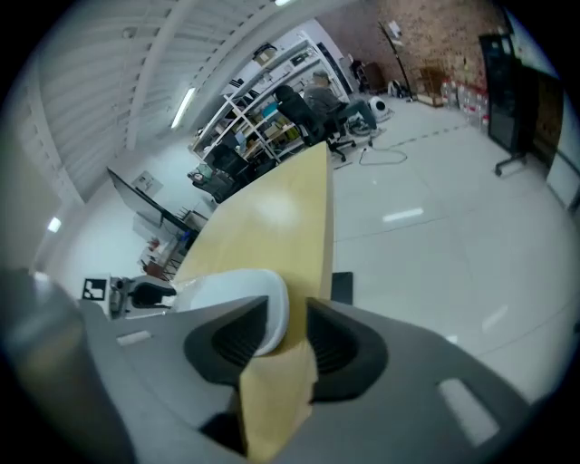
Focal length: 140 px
foreground pick, the spot at column 207, row 117 vs the spot at column 374, row 113 = the spot at column 374, row 113
depth separation the spot at column 401, row 185 to the spot at column 181, row 129 = 1.9 meters
the spot at column 412, row 208 depth value = 0.8 meters
est. distance the spot at column 214, row 112 to the spot at column 412, row 208 = 5.1 meters
the spot at column 214, row 112 distance from lens = 3.1 meters
distance camera to the spot at column 286, row 250 = 0.2 meters
